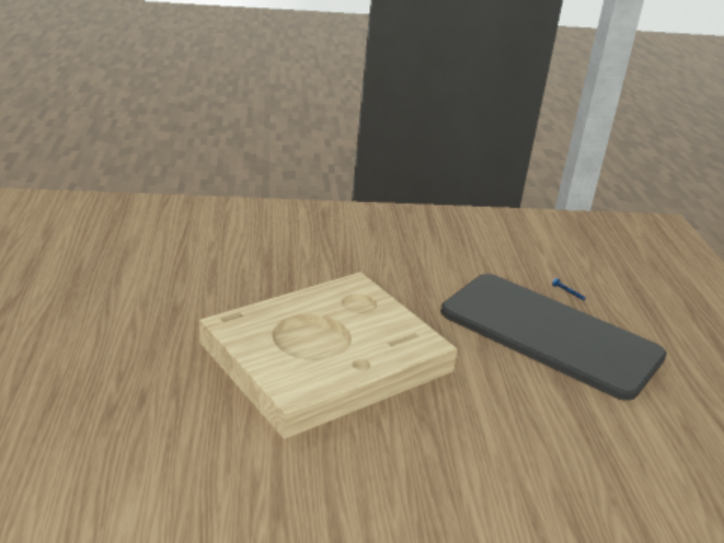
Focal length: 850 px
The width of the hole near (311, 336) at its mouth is 54 millimeters.
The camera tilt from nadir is 59 deg.
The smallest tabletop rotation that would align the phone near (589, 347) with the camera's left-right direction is 37 deg.
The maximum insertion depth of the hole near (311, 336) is 9 millimeters.
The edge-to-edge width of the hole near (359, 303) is 26 millimeters.
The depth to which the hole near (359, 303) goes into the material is 5 millimeters.
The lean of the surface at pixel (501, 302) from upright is 90 deg.
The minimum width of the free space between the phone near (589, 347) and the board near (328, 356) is 37 millimeters.
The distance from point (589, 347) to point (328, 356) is 190 millimeters.
